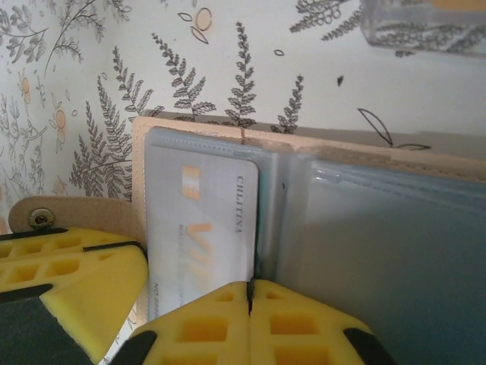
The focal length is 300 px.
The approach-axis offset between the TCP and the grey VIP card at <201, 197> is 1.9 centimetres.
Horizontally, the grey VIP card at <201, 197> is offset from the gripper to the left.
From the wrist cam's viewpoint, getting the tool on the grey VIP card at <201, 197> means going up.
